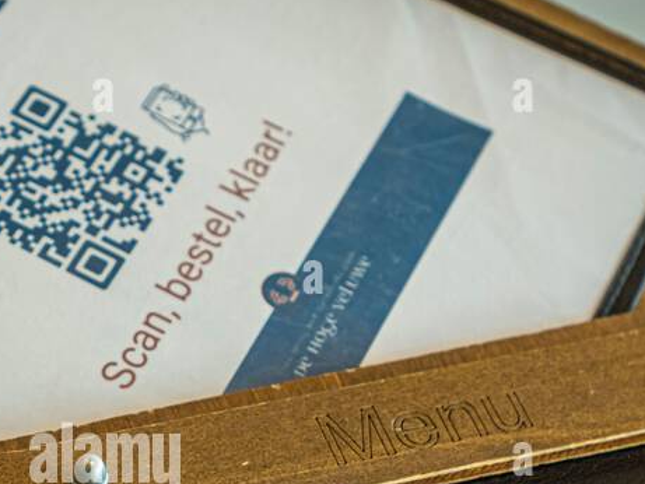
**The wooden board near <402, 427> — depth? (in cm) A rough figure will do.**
I'd say 46 centimetres.

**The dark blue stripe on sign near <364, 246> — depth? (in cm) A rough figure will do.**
I'd say 53 centimetres.

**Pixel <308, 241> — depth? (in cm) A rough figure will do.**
I'd say 52 centimetres.

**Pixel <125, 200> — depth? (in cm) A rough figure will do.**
I'd say 53 centimetres.

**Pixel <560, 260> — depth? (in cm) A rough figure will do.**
I'd say 53 centimetres.

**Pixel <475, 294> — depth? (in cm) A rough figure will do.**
I'd say 52 centimetres.

